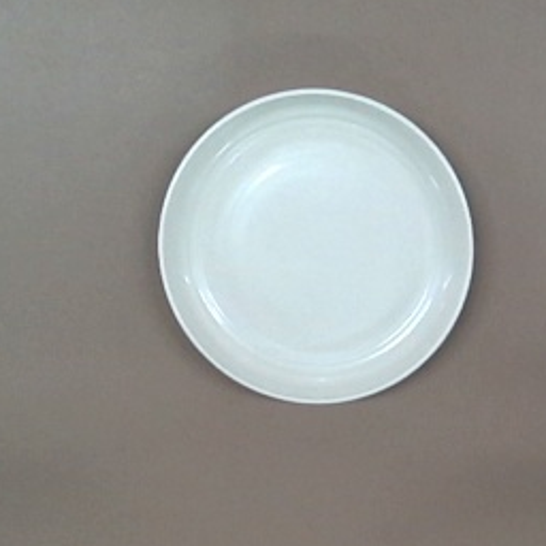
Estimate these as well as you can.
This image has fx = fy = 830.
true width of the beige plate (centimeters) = 19.9
